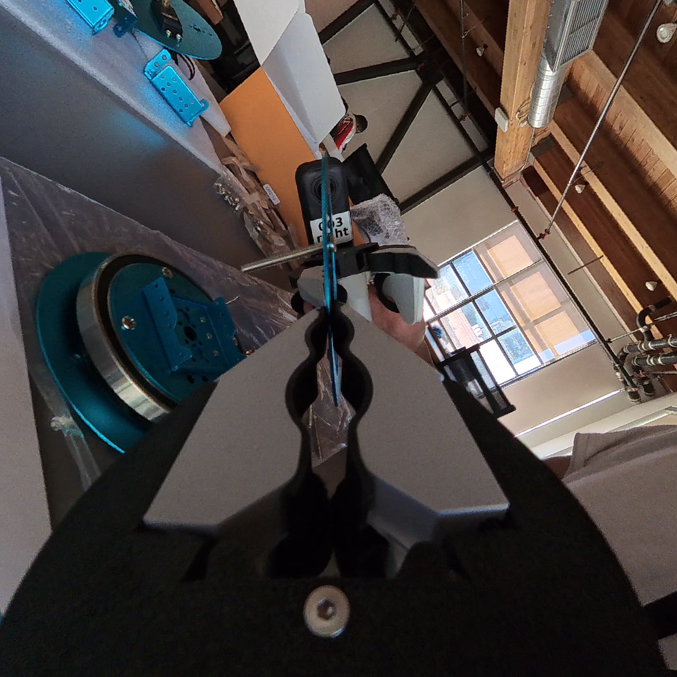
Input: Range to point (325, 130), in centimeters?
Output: ~83.9cm
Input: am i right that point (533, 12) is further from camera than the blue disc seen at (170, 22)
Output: yes
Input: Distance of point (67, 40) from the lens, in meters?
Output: ~0.258m
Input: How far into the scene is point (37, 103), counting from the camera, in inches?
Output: ~8.0in
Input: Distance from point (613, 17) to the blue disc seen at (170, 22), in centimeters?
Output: ~457.8cm
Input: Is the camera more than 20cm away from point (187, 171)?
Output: yes
